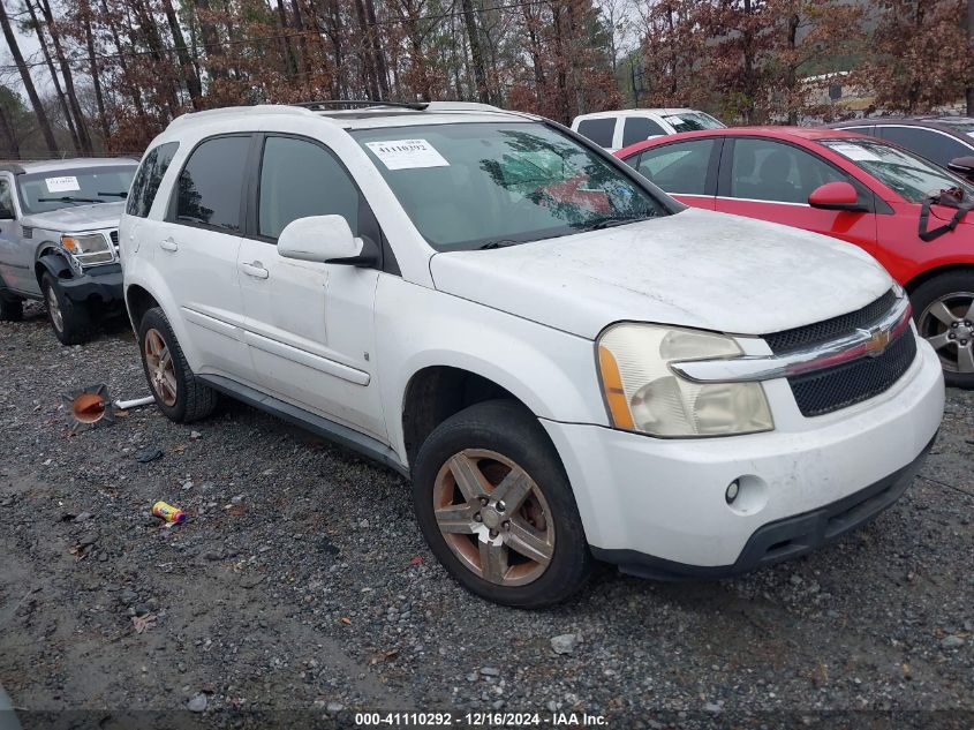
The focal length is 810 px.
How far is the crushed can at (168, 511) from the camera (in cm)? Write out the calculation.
Endpoints: (152, 505), (184, 520)
True size: about 17.4 cm
Apparent size = sqrt((184 - 152)^2 + (520 - 505)^2) = 35 px
Depth = focal length * true size / apparent size = 810 * 17.4 / 35 = 402.7 cm
